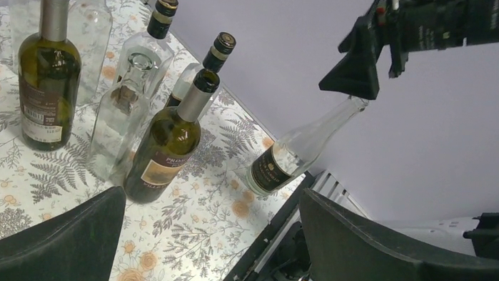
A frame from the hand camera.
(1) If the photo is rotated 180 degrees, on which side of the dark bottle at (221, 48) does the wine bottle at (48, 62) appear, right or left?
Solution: right
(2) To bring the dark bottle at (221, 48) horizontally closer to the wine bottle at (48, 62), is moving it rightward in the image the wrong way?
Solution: yes
